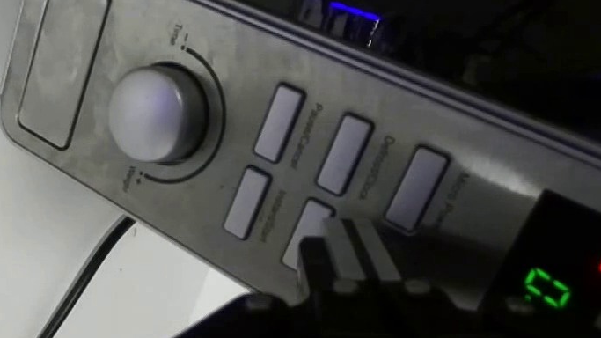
- Distance between the fat round knob near column 154, row 114 and the control panel near column 378, row 102 please
- 2.6 in
- Tell me the distance from the viewpoint to the fat round knob near column 154, row 114.
- About 7.1 in from the camera.
- i need the depth for the lit display near column 568, row 258
- 6.1 in, roughly.
- Say the depth of the control panel near column 378, row 102.
- Somewhere near 6.6 in.
